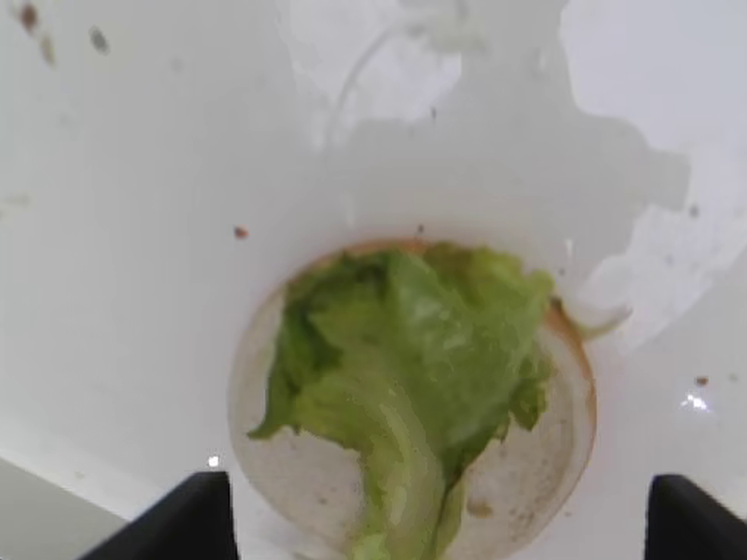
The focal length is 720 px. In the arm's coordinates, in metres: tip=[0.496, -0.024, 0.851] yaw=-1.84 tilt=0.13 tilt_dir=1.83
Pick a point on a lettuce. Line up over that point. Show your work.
Lettuce: at (410, 361)
Spot straight below the gripper: (458, 416)
Error right in the picture ~ -0.011 m
Error up in the picture ~ 0.013 m
Picture right, in the arm's axes = (cos(yaw), sin(yaw)) = (cos(-1.84), sin(-1.84)) = (-0.266, -0.964)
Picture up, in the arm's axes = (-sin(yaw), cos(yaw)) = (0.964, -0.266)
Move = error right * picture right + error up * picture up = -0.011 * (-0.266, -0.964) + 0.013 * (0.964, -0.266) = (0.015, 0.007) m
New position = tip + move = (0.496, -0.024) + (0.015, 0.007) = (0.511, -0.017) m
Distance to move = sqrt(0.015**2 + 0.007**2) = 0.017 m
Lined up to begin with (within 0.02 m)? 0.017 < 0.02, so yes
